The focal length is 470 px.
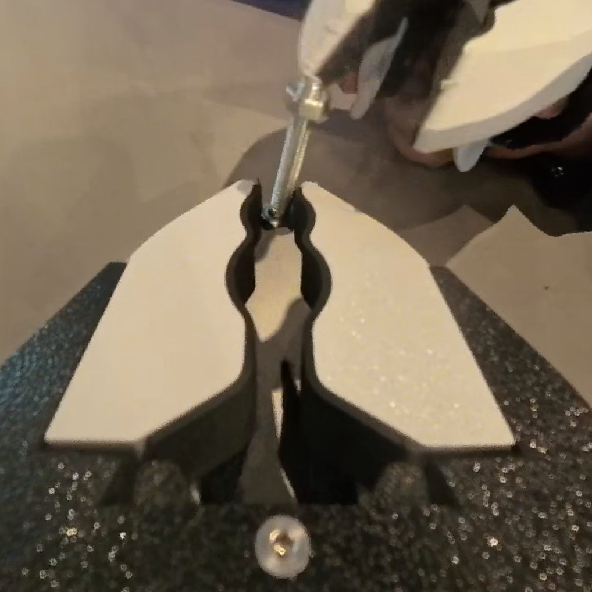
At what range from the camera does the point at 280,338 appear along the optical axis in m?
0.175

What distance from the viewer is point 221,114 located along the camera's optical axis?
0.705 ft

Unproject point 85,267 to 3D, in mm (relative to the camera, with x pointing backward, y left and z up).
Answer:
(-167, 76, 12)

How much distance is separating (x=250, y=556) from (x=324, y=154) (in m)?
0.194

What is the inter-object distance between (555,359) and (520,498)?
15.9 centimetres

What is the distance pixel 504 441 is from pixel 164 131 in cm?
18.6

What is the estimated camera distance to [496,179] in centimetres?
24.7

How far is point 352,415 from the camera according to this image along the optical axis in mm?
72

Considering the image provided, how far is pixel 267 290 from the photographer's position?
0.596 feet

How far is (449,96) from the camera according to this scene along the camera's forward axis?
97 millimetres

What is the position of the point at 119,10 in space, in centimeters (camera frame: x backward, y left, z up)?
(-23.0, 9.6, 15.7)

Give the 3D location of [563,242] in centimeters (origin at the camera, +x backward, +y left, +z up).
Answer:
(-23.5, -13.2, 3.0)

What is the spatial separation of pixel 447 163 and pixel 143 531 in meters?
0.229

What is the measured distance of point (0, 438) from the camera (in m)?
0.066

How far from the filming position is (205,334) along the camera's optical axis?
0.081m

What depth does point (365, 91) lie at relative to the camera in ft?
0.502
